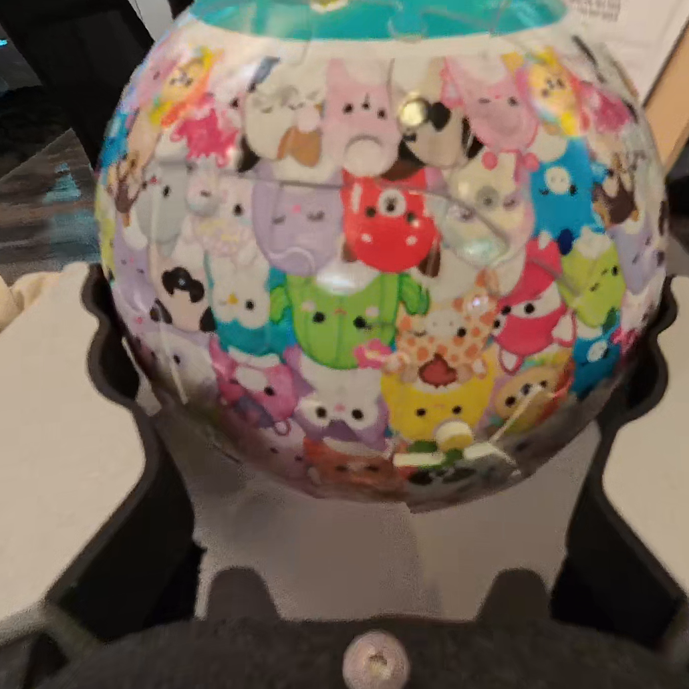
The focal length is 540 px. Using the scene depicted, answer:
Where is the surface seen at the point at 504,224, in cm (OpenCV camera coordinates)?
(2.4, -1.8, 7.6)

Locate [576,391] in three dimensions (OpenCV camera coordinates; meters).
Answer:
(0.041, 0.008, 0.092)

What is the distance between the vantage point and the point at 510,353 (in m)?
0.08

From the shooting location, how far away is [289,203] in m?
0.08

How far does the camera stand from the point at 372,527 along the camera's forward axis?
1.367 ft

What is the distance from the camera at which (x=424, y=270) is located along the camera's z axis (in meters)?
0.08

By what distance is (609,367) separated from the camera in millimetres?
93

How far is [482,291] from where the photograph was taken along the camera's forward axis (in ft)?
0.26

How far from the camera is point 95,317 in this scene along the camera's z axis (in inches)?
4.01

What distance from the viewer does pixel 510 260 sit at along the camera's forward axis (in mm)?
77

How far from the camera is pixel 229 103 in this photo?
79 mm
